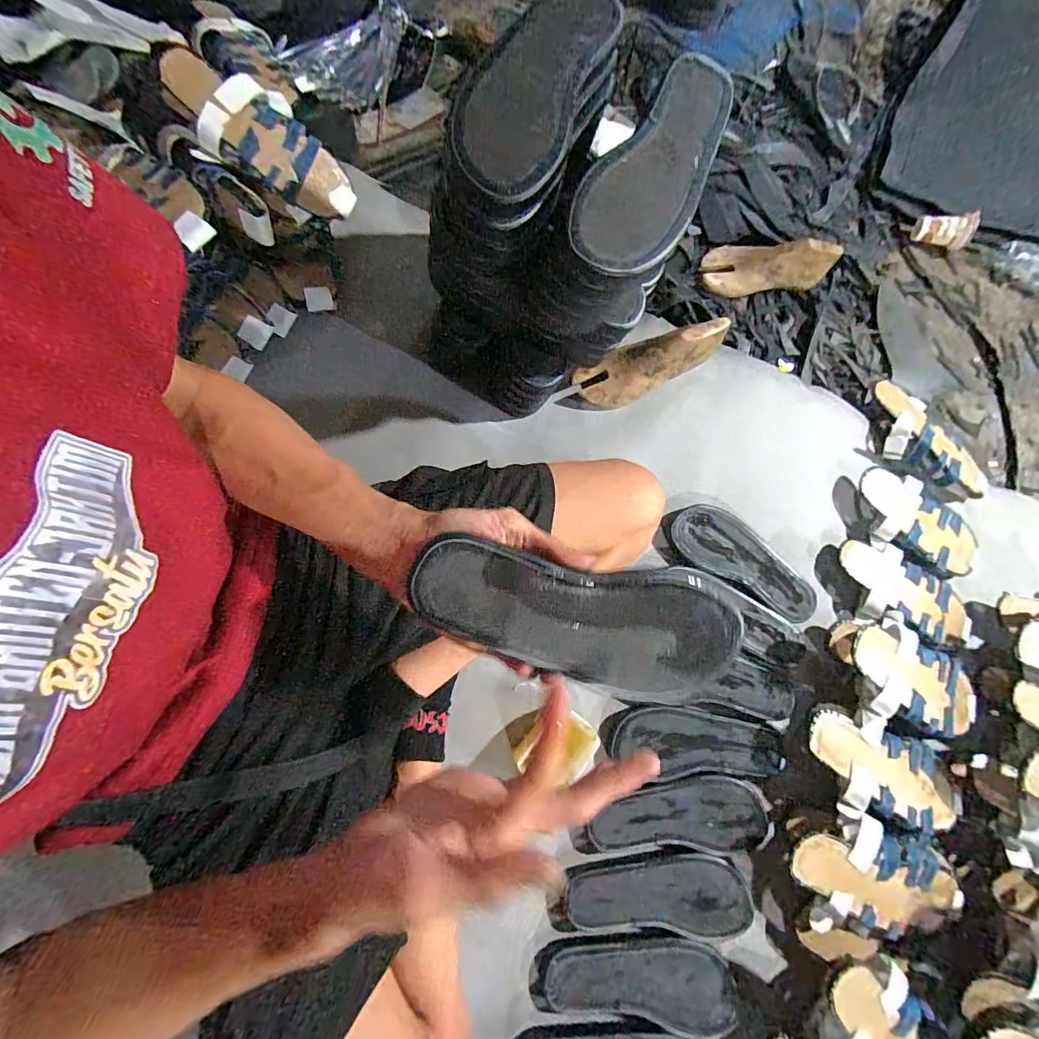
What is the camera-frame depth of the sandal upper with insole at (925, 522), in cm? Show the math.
Edge pixels: (858, 485), (976, 556)
Actual span across the view: about 21.4 cm
Span in pixels = sqrt((976 - 858)^2 + (556 - 485)^2) = 138 px
Focal length: about 460 px
Depth = focal length * actual span / span in pixels = 460 * 21.4 / 138 = 71.3 cm
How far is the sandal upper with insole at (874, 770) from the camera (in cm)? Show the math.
Edge pixels: (809, 744), (959, 804)
Actual span across the view: about 21.1 cm
Span in pixels = sqrt((959 - 809)^2 + (804 - 744)^2) = 162 px
Depth = focal length * actual span / span in pixels = 460 * 21.1 / 162 = 59.9 cm
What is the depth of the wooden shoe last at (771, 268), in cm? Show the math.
Edge pixels: (698, 267), (843, 253)
Actual span across the view: about 24.2 cm
Span in pixels = sqrt((843 - 698)^2 + (267 - 253)^2) = 146 px
Depth = focal length * actual span / span in pixels = 460 * 24.2 / 146 = 76.2 cm
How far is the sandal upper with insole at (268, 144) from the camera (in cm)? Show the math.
Edge pixels: (160, 53), (349, 214)
Actual span across the view: about 32.3 cm
Span in pixels = sqrt((349 - 160)^2 + (214 - 53)^2) = 248 px
Depth = focal length * actual span / span in pixels = 460 * 32.3 / 248 = 59.9 cm
